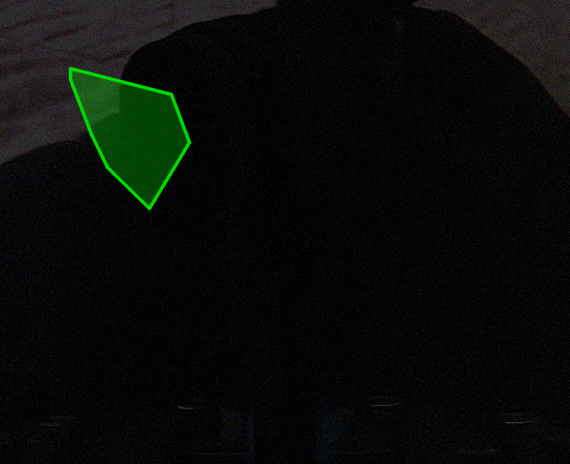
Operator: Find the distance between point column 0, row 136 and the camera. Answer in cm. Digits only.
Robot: 25.6
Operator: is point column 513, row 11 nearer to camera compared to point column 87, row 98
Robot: no
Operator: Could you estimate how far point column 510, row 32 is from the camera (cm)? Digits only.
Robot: 53.1
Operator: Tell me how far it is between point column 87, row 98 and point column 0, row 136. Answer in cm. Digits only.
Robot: 5.1
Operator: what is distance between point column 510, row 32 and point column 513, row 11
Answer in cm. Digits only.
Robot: 4.9
